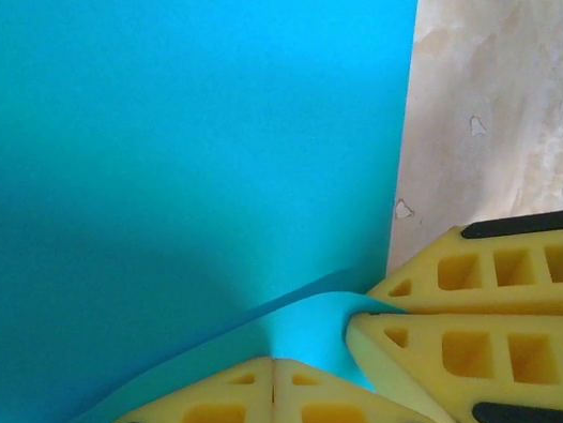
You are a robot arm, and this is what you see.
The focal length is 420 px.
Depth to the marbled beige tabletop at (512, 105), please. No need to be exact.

7in

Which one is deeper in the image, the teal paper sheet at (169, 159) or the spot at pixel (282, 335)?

The spot at pixel (282, 335)

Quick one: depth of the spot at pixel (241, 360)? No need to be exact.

3in

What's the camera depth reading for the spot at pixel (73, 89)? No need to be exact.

2in

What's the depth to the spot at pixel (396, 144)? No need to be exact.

4in

